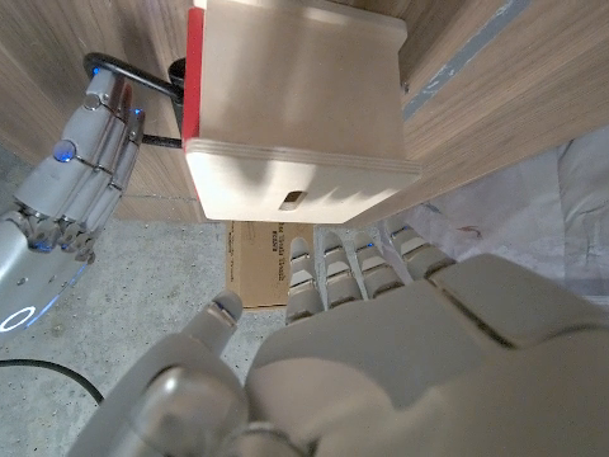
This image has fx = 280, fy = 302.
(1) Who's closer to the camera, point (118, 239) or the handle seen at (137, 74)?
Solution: handle seen at (137, 74)
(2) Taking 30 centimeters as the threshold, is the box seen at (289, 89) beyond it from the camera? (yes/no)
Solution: no
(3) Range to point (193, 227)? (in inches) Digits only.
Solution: 32.4
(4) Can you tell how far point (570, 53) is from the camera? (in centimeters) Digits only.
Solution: 24.1
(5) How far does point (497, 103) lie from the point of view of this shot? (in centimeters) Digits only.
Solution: 30.5
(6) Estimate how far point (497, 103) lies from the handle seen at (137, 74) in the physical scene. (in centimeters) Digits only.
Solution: 34.0
